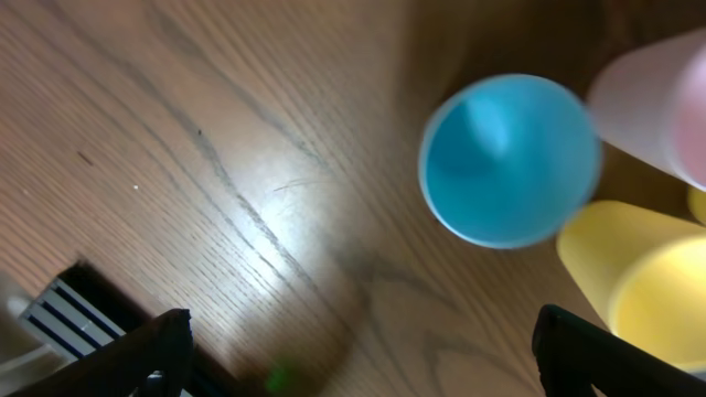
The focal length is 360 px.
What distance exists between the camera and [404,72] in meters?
0.23

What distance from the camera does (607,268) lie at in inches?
7.32

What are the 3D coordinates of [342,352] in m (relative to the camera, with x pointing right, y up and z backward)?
(-0.011, -0.126, -0.295)

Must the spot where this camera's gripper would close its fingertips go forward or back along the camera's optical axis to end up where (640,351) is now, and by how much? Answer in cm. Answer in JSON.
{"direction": "back", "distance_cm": 2.8}

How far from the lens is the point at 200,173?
25.5 centimetres

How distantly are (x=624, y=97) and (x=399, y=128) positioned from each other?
0.12 meters

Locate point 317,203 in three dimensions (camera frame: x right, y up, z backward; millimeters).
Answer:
(-28, -3, -256)

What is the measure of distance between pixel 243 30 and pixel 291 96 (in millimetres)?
50

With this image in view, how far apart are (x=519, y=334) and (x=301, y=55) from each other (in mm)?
262

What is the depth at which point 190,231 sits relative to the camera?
0.27 m

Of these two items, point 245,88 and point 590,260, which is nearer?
point 590,260

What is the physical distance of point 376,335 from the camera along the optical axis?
288mm

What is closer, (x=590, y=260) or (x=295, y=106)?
(x=590, y=260)

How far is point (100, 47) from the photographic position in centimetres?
23.3

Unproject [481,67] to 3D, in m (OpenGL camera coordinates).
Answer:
(0.078, 0.082, -0.223)

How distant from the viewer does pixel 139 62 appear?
23.4 cm

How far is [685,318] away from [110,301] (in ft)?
1.30

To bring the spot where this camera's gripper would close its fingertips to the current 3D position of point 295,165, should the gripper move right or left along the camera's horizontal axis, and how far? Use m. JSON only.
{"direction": "left", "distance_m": 0.041}

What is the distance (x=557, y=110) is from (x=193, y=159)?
22.5 cm

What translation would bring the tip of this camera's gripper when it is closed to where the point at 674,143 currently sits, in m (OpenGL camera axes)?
(0.136, 0.057, -0.055)

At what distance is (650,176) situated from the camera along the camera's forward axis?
238 millimetres

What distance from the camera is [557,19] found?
212 millimetres

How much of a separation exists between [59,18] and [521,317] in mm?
384

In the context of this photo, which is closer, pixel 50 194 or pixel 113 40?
pixel 113 40

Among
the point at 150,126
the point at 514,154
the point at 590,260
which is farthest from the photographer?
the point at 150,126

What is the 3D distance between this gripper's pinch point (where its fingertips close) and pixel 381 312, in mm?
195

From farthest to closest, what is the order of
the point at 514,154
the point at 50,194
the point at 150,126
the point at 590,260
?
the point at 50,194 > the point at 150,126 > the point at 514,154 > the point at 590,260
